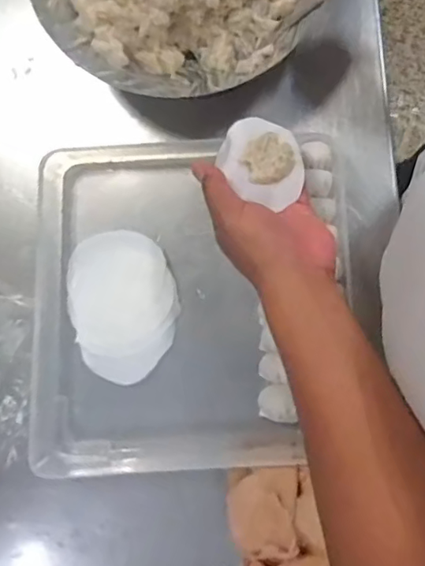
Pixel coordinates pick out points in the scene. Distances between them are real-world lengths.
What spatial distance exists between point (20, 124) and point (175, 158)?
17.0 cm

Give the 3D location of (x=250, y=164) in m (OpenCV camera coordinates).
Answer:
(0.034, -0.109, 0.462)

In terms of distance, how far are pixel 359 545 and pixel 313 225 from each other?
8.70 inches

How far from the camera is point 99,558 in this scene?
0.58 m

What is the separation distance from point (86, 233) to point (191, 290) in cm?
12.1

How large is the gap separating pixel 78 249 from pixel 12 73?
20.9 cm

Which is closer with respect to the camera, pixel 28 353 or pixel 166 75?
pixel 166 75

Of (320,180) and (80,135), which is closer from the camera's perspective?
(320,180)

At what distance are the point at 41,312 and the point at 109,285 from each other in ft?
0.23

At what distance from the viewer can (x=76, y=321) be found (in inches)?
22.56

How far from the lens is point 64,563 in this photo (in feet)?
1.94

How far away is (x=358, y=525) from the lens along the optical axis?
0.34 meters

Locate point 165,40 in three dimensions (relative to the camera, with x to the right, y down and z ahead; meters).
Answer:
(-0.048, -0.248, 0.511)

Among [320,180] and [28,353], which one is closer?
[320,180]

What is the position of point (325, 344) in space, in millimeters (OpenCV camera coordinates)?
(80, 37, 388)

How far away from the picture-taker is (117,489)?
589mm

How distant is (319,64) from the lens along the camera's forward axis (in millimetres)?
542

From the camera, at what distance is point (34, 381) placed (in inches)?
22.49

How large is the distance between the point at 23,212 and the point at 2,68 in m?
0.16

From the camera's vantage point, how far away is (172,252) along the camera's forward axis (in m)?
0.56

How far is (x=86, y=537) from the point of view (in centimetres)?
58.9
